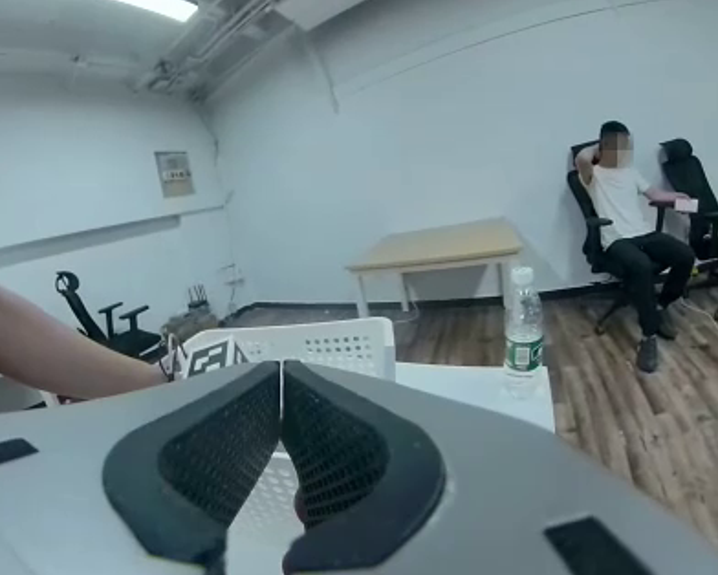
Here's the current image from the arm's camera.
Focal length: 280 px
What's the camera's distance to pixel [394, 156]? ~235 cm.
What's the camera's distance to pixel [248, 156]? ~284 cm.
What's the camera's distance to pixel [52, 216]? ~140 cm.
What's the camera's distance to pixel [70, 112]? ~135 cm.
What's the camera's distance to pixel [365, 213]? ~264 cm.
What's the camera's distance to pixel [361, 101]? ~224 cm.
